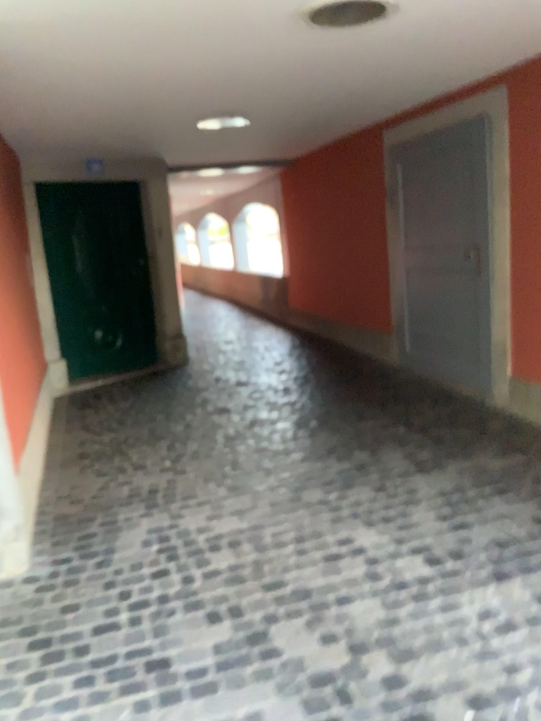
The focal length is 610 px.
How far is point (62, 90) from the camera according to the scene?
10.2 ft

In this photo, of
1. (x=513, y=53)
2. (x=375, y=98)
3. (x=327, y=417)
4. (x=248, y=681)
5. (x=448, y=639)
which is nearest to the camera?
(x=248, y=681)

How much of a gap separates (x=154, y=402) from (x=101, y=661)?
2.96 meters

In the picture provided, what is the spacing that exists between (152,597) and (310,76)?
8.70ft

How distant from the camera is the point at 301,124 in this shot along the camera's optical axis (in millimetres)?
4566

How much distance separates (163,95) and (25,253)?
61.4 inches

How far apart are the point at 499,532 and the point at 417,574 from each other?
0.52 m

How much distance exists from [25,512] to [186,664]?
48.4 inches

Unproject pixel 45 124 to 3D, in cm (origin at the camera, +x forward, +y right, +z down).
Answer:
(375, -139, -142)

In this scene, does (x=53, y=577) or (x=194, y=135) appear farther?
(x=194, y=135)

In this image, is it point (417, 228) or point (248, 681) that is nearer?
point (248, 681)

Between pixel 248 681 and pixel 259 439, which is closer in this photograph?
pixel 248 681

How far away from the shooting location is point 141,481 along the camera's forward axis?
3.41 meters

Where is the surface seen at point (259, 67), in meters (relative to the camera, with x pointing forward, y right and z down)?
(3.01, -0.05, -1.41)

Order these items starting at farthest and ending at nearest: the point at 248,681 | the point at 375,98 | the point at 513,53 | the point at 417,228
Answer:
the point at 417,228 → the point at 375,98 → the point at 513,53 → the point at 248,681

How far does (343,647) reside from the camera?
1998 millimetres

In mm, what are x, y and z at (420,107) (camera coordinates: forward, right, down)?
(4234, 1052, -1716)

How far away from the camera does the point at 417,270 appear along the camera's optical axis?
4.85m

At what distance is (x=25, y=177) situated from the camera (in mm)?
4715

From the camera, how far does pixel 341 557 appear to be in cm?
253

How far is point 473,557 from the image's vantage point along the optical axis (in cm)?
248

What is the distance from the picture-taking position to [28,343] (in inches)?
147

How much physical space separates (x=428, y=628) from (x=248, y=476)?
1.50 metres
